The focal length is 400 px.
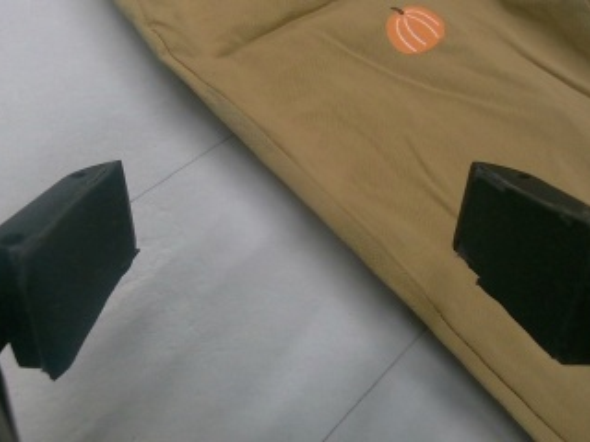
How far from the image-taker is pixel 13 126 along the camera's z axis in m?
0.134

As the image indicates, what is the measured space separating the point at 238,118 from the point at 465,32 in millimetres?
120

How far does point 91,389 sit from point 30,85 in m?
0.111

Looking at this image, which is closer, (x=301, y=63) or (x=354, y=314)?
(x=354, y=314)

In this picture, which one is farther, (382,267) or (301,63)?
(301,63)

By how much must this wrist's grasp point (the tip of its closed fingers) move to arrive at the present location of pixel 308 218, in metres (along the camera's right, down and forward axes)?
(0.007, 0.004, 0.030)

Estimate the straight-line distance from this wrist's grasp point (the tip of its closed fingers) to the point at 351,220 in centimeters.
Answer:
3.1

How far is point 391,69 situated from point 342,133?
1.66 inches

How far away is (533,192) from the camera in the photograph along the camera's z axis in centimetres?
8.0

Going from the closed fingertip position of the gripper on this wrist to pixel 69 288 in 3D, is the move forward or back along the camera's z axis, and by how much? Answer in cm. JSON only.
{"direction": "back", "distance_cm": 3.8}

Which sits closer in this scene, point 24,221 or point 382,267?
point 24,221

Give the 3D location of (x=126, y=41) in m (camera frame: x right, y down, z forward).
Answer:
(-0.068, -0.073, 0.157)

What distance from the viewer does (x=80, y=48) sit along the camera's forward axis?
15.2cm

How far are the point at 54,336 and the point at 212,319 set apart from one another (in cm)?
5.6

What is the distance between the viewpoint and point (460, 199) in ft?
0.490

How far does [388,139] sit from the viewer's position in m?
0.156

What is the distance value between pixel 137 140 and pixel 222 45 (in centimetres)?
5.5

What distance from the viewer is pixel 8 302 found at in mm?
59

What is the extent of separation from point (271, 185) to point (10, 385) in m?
0.098

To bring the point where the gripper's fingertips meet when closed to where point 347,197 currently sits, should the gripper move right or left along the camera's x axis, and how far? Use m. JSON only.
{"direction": "right", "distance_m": 0.021}

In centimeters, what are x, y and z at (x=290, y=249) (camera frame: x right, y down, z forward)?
(-0.2, 0.9, 13.2)

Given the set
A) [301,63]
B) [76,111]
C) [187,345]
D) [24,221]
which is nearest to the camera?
[24,221]

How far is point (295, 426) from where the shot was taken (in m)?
0.111

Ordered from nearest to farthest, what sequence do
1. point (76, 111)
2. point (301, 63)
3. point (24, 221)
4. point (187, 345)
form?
point (24, 221) < point (187, 345) < point (76, 111) < point (301, 63)

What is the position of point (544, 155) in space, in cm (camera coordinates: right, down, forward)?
(9.8, -2.6, 16.4)

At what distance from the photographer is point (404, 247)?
0.455 feet

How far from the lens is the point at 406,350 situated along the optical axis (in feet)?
0.410
